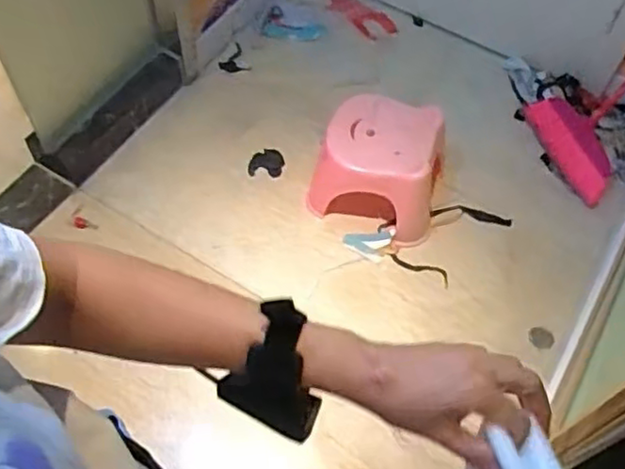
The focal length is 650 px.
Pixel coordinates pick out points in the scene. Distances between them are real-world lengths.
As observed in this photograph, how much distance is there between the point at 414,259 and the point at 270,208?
41.0cm

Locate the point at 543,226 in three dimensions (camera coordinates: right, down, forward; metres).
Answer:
(0.624, -0.022, 1.767)

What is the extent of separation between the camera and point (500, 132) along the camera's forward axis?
1.96 metres

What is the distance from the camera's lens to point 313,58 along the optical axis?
212.3cm

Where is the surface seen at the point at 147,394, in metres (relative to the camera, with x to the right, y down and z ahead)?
(-0.368, 0.355, 1.458)

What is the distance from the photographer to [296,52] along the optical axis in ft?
6.96

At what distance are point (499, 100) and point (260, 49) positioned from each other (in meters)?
0.77

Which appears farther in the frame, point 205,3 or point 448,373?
point 205,3

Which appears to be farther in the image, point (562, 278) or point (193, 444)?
point (562, 278)

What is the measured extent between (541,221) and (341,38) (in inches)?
35.27

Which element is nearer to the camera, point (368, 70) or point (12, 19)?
point (12, 19)

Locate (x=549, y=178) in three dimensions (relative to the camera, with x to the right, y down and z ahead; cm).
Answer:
(67.6, -16.0, 186.8)

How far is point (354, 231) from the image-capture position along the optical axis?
1.71 metres

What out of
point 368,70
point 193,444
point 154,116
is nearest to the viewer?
point 193,444

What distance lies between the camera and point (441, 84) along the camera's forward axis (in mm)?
2052

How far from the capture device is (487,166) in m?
1.90

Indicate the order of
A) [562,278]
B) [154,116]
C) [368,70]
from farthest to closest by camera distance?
[368,70], [154,116], [562,278]

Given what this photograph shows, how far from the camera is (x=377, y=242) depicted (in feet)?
5.58

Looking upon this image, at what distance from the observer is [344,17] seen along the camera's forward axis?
86.69 inches

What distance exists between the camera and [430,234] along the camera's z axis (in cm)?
173.7

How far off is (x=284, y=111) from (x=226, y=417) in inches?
37.32

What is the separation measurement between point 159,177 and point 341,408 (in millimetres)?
827

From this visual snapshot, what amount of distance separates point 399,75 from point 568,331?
96.1 cm
